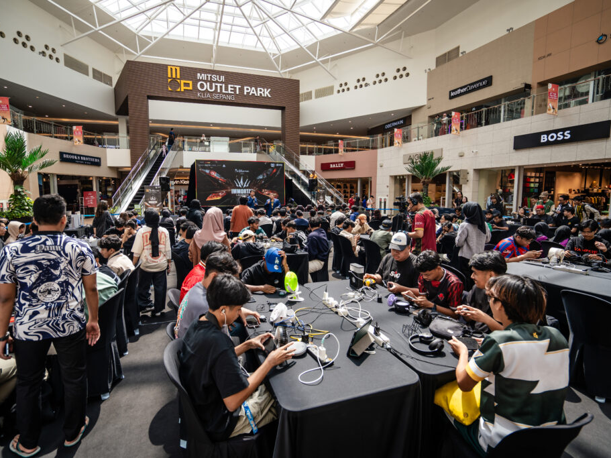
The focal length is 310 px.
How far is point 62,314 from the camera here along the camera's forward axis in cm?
213

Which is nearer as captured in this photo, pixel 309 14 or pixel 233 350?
pixel 233 350

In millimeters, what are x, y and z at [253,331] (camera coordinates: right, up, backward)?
(-427, -837, -2479)

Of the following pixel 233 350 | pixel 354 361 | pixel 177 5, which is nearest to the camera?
pixel 233 350

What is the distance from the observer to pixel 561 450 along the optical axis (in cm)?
154

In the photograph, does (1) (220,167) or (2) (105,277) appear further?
(1) (220,167)

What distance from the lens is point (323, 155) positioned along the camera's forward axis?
979 inches

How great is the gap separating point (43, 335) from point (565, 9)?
18920mm

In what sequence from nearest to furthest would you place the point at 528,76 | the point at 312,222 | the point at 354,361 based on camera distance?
1. the point at 354,361
2. the point at 312,222
3. the point at 528,76

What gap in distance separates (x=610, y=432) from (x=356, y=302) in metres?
2.25

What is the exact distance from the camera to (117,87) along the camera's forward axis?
20660 millimetres

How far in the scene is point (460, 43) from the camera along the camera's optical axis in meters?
18.2

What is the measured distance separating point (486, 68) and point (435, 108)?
12.0 feet

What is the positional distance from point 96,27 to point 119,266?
20.4 meters

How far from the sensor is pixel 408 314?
2867 mm

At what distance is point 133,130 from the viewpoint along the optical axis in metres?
18.4

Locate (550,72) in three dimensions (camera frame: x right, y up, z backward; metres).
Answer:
(10.31, 6.64, -13.51)

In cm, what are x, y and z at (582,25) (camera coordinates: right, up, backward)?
(1052, 778, -1225)

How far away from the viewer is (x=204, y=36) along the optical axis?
23849mm

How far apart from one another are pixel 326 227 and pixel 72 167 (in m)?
18.5

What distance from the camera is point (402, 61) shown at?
21.5m

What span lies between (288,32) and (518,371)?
73.2ft
